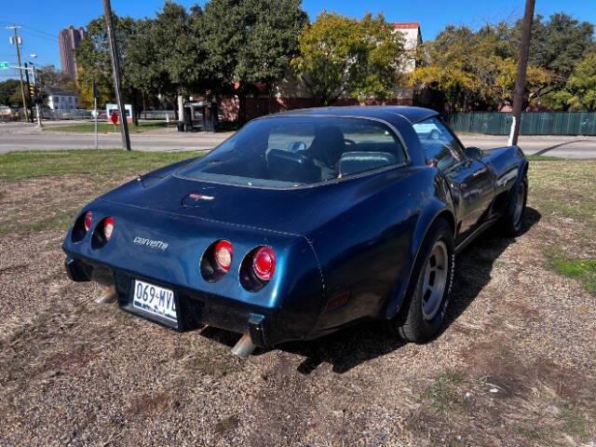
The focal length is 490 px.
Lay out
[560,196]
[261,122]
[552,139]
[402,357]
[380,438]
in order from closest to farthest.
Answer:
[380,438] → [402,357] → [261,122] → [560,196] → [552,139]

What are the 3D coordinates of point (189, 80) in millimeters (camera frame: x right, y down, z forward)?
(-6332, -8343, 28531)

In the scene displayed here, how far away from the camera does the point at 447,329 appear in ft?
10.3

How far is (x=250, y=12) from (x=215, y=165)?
2873 centimetres

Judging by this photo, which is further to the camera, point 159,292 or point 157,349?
point 157,349

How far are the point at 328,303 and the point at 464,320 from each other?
1.52 m

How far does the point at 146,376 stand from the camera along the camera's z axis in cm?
260

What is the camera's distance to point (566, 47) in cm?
3594

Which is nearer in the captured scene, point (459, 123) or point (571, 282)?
point (571, 282)

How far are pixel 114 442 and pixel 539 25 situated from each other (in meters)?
43.7

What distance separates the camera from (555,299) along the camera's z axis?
3.58m

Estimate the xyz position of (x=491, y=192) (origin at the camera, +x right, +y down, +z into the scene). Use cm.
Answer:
(164, -26, 415)

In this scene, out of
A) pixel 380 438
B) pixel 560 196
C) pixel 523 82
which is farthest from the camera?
pixel 523 82

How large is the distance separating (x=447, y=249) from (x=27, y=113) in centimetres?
6582

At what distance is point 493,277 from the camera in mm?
4008

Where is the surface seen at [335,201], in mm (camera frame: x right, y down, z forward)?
(181, -105, 2352)

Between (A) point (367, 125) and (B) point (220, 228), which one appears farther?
(A) point (367, 125)

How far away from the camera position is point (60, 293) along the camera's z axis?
366 centimetres

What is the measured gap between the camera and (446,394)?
245cm

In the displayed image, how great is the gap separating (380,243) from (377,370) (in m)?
0.76

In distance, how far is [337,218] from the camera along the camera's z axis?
222 cm

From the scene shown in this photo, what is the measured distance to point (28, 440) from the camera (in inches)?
83.1

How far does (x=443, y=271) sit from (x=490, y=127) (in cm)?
2898
